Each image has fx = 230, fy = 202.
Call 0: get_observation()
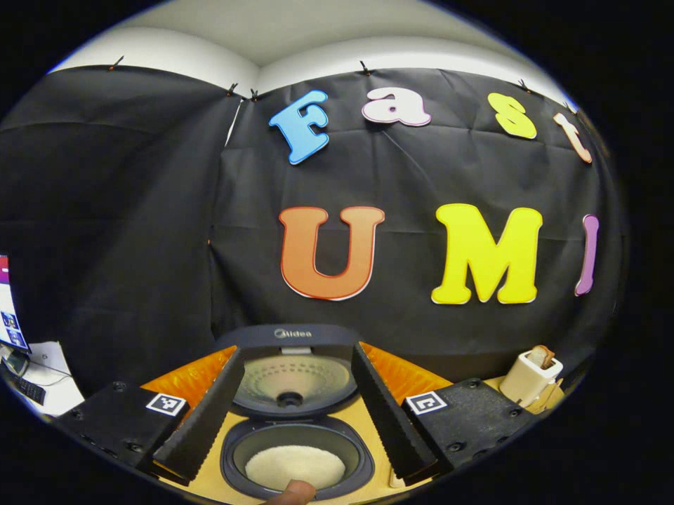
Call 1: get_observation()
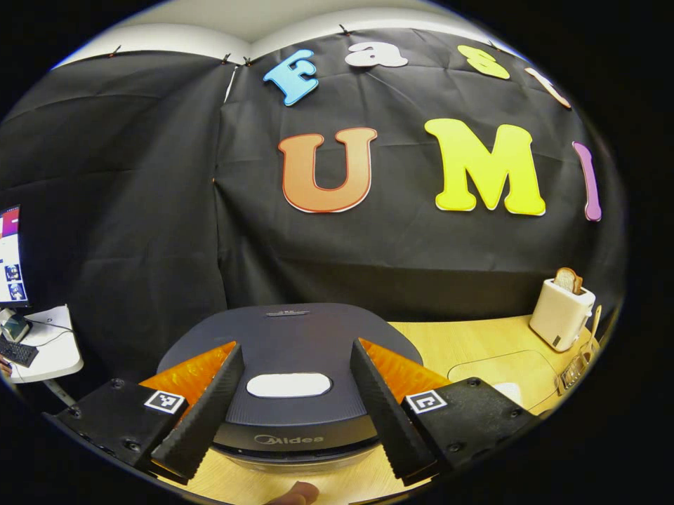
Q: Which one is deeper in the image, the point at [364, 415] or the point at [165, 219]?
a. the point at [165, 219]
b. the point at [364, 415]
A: a.
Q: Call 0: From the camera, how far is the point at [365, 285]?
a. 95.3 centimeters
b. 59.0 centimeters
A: b.
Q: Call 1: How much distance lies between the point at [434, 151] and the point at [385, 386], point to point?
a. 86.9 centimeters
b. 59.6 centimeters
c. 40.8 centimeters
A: b.
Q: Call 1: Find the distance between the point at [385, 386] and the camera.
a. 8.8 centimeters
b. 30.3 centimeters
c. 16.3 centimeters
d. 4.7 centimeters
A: a.
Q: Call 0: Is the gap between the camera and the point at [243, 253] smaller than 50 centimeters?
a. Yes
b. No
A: b.
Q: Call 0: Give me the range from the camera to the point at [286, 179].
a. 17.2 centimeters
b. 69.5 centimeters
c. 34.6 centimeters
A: b.
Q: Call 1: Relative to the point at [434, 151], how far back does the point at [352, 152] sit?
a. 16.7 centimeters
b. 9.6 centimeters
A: b.
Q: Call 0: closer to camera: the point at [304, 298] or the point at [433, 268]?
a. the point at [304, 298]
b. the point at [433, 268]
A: b.
